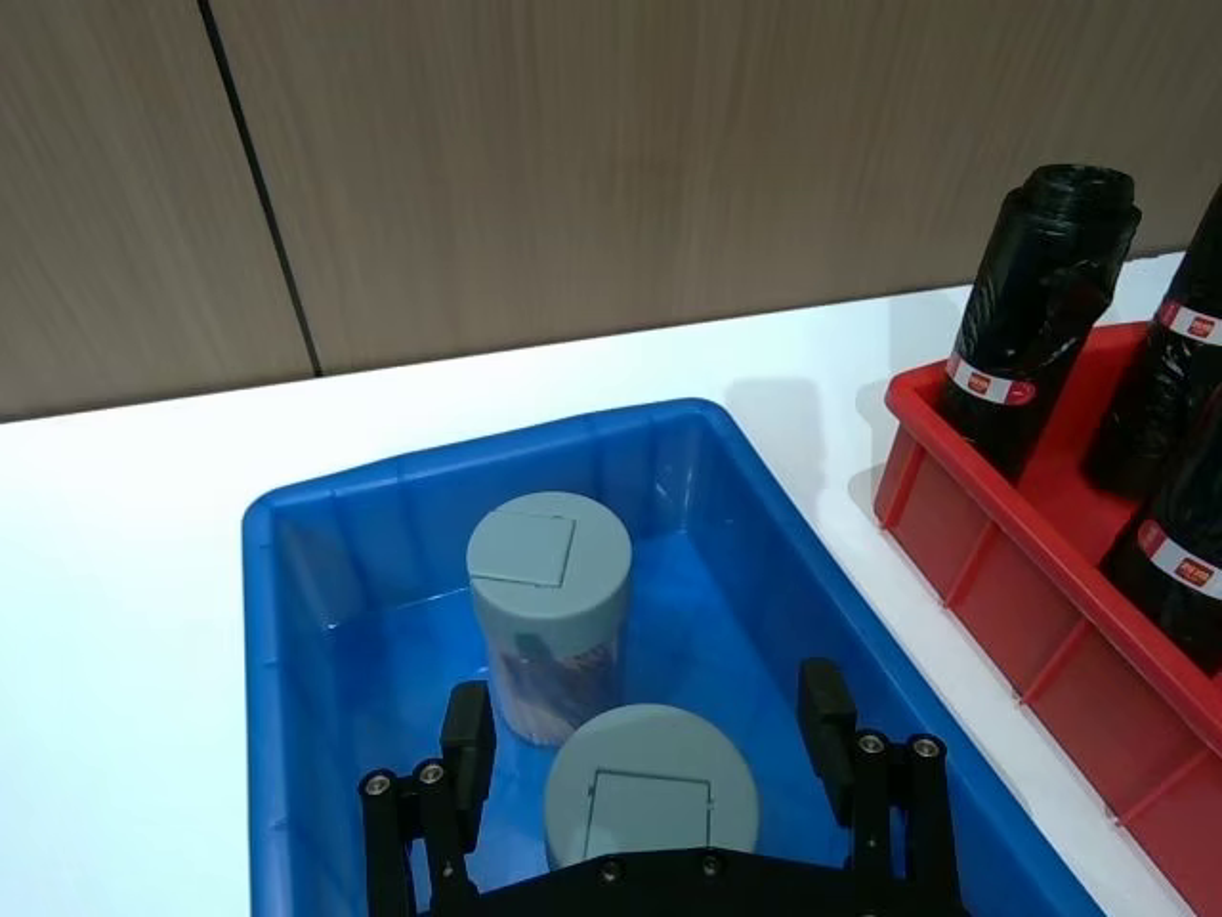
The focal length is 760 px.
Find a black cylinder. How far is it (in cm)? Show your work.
Pixel: (1062, 234)
Edge pixels: (972, 292), (1087, 333)
Size in the image = √((1087 − 972)² + (333 − 292)²) = 122 px
Physical size ≈ 3.9 cm
Depth = focal length × physical size ÷ size in the image = 760 × 3.9 ÷ 122 = 24.3 cm
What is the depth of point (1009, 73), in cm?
42.5
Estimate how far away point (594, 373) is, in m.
0.434
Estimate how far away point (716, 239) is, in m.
0.442
